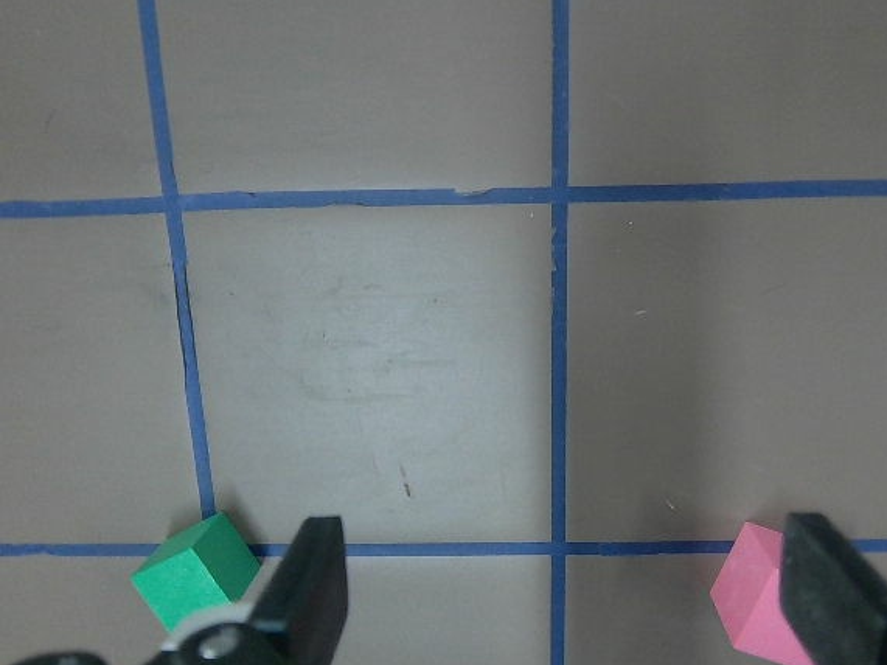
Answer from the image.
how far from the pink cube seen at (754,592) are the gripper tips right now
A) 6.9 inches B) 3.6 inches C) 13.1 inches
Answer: C
